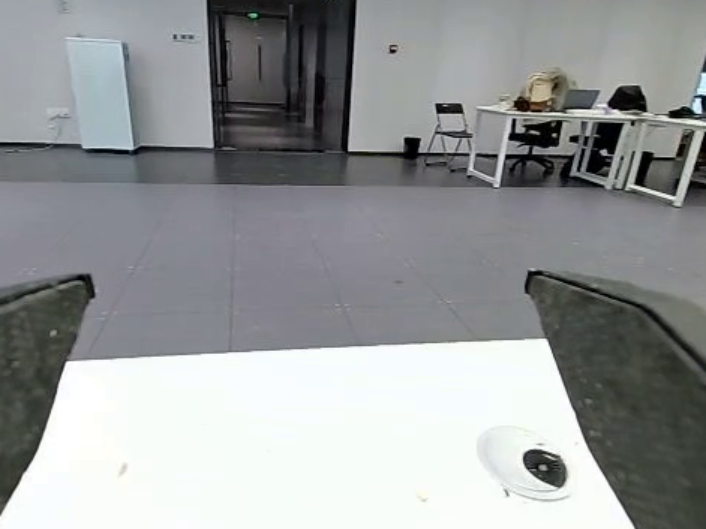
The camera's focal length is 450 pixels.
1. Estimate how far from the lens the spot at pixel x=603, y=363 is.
about 78 mm
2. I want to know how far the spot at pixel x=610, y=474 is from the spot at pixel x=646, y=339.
about 26 mm
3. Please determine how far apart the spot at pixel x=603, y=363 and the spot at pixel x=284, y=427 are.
about 250 mm
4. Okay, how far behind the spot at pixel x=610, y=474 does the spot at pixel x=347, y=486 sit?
about 182 mm
